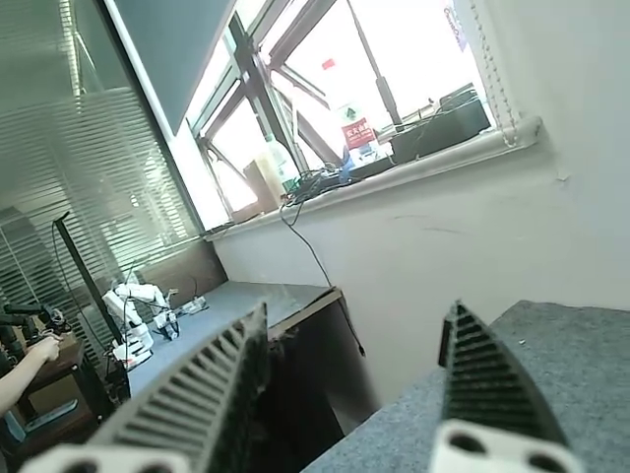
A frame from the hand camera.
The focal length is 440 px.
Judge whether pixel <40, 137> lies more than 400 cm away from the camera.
nope
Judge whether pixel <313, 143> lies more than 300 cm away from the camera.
nope
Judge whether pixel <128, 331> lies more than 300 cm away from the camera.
nope
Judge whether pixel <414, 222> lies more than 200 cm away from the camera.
nope
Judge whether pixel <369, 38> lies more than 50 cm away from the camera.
yep
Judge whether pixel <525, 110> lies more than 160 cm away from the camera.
nope
